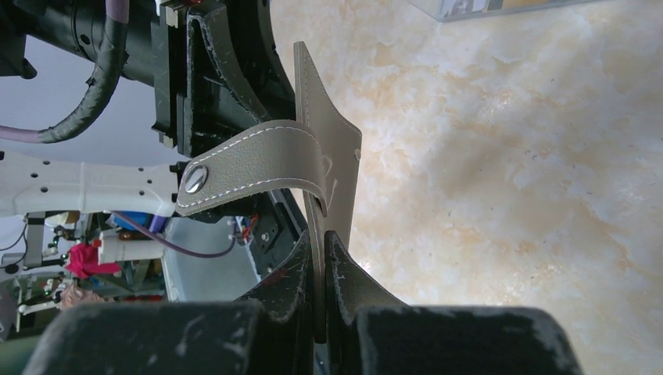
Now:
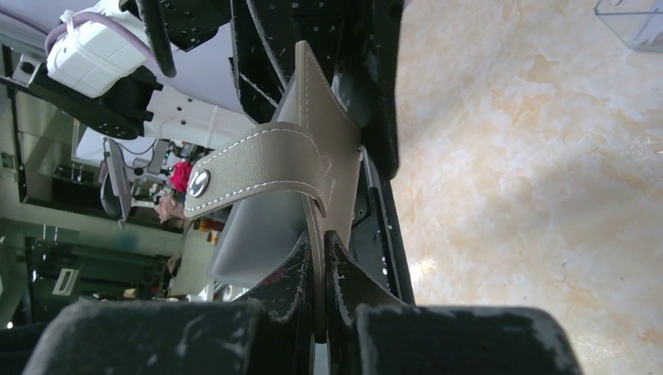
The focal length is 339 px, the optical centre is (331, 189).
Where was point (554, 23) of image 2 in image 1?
[381, 14]
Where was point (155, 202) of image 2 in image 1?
[56, 300]
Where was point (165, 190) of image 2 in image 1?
[65, 282]
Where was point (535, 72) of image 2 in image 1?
[379, 57]
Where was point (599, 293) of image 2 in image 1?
[480, 227]
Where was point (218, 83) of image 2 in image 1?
[86, 144]
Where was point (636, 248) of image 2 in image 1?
[493, 180]
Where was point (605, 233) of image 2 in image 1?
[469, 176]
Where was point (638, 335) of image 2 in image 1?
[515, 250]
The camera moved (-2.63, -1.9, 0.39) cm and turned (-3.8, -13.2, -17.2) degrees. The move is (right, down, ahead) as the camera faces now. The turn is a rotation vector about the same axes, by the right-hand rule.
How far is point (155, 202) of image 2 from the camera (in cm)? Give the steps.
In image 1: (56, 300)
Lens distortion: small
Without the rotation = (56, 300) rotated by (3.8, 13.2, 17.2) degrees = (155, 200)
Shift in y = 200 - 202 = -2 px, too small to triangulate
Depth by eye ≈ 327.2 cm
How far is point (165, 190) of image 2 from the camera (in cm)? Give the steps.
In image 1: (65, 282)
Lens distortion: small
Without the rotation = (65, 282) rotated by (3.8, 13.2, 17.2) degrees = (165, 188)
Shift in y = 188 - 190 = -2 px, too small to triangulate
Depth by eye ≈ 333.4 cm
